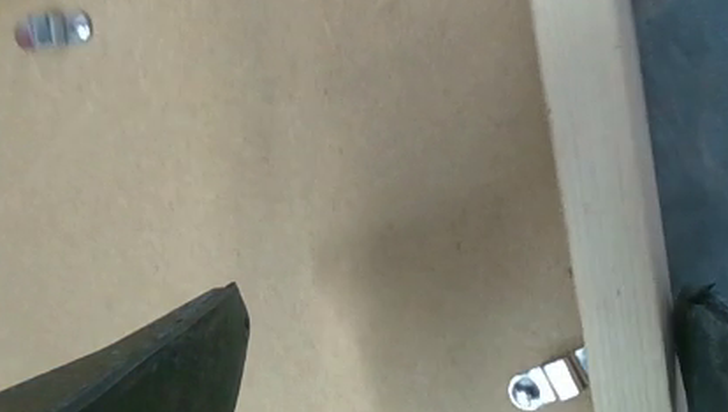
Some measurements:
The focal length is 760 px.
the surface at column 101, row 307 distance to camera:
21.0 cm.
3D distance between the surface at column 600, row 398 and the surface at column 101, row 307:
13.3 cm.
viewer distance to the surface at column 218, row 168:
18.7 cm.
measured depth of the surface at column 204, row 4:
18.4 cm.
